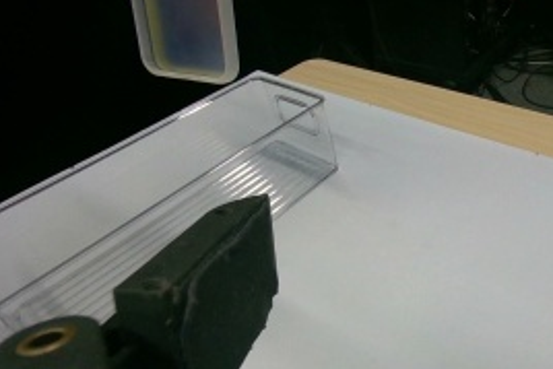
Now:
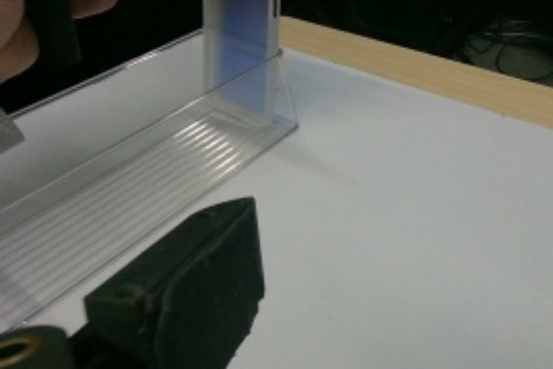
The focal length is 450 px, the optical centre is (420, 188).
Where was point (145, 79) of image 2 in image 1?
[194, 124]
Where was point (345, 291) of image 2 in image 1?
[389, 333]
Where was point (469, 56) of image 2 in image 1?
[496, 87]
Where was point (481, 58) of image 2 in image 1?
[508, 88]
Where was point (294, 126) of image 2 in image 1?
[333, 168]
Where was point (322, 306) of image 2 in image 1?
[367, 348]
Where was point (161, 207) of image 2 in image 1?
hidden
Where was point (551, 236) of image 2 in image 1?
out of view
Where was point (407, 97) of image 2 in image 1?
[442, 138]
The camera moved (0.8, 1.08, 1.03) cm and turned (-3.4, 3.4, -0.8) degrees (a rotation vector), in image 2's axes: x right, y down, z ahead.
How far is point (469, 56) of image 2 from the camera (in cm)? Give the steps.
Same point in image 1: (496, 87)
Lens distortion: small
Without the rotation = (496, 87) rotated by (3.4, -3.4, 0.8) degrees = (471, 60)
Parallax in y = 60 - 56 = 4 px, too small to triangulate
Depth by eye ≈ 179.0 cm
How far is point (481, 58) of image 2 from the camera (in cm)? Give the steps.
Same point in image 1: (508, 88)
Lens distortion: small
Without the rotation = (508, 88) rotated by (3.4, -3.4, 0.8) degrees = (483, 62)
Parallax in y = 62 - 58 = 4 px, too small to triangulate
Depth by eye ≈ 177.0 cm
